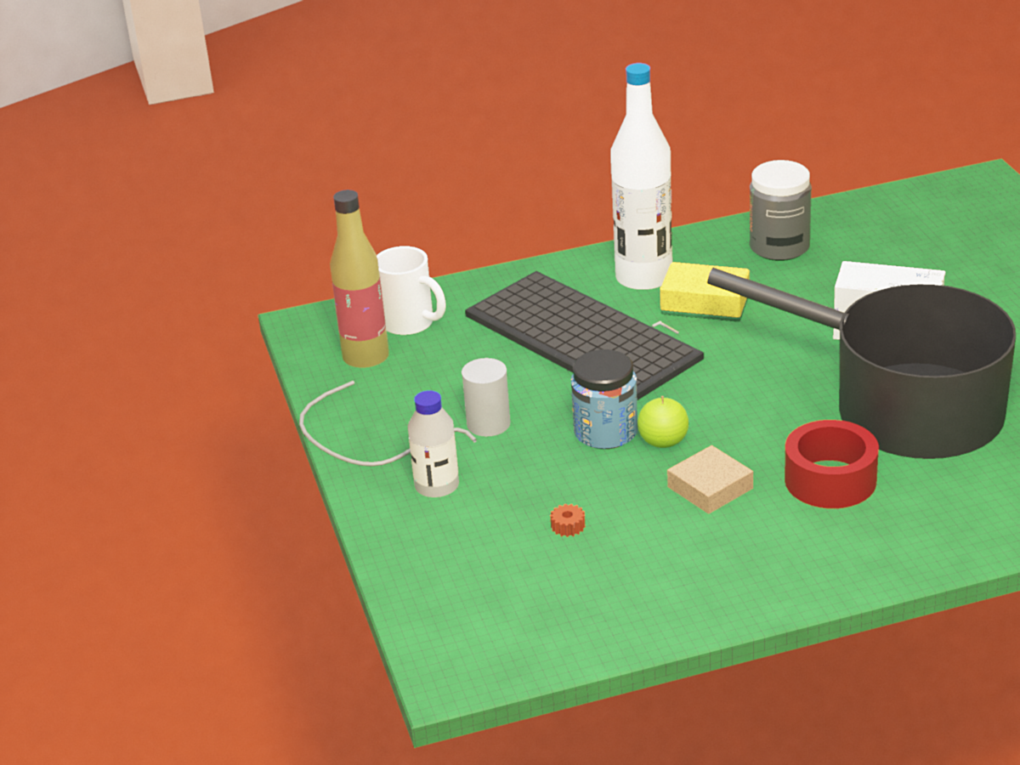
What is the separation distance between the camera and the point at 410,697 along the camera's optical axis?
6.458 feet

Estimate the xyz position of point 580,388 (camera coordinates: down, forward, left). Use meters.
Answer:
(0.007, 2.259, -0.081)

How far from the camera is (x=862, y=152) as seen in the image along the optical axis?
13.661 ft

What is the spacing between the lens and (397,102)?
4.508 m

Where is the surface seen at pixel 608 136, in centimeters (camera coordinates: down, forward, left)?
(-54.2, 430.0, -21.6)

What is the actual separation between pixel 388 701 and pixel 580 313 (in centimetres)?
71.0

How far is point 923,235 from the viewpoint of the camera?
265.2 cm

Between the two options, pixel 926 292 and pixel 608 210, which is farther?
pixel 608 210

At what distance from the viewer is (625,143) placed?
8.146 feet

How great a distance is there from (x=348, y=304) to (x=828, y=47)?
2.482 metres

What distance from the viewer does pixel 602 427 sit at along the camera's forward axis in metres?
2.271

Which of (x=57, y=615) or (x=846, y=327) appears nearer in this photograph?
(x=846, y=327)

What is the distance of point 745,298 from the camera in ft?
8.275

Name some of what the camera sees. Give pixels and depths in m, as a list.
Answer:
- sponge [699,297]: 2.498 m
- keyboard [580,329]: 2.482 m

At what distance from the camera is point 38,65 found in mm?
4638

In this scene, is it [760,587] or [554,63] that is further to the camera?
[554,63]

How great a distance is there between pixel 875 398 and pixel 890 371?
46mm

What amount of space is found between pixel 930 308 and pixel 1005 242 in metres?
0.333
